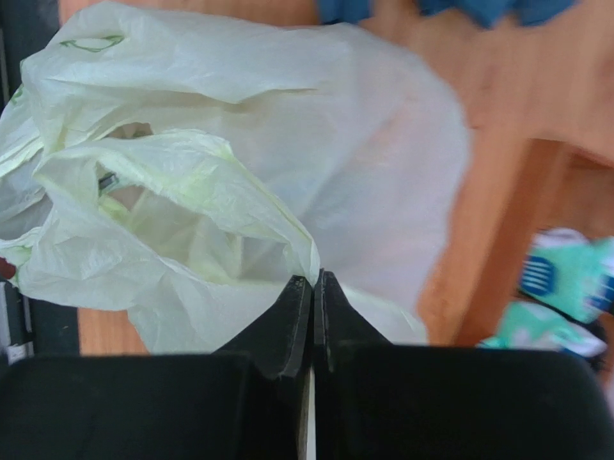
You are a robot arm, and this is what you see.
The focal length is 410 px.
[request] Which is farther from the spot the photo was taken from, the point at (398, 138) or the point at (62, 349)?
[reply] The point at (62, 349)
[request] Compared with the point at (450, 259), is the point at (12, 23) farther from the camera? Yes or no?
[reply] No
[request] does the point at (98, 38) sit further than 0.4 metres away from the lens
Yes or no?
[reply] No
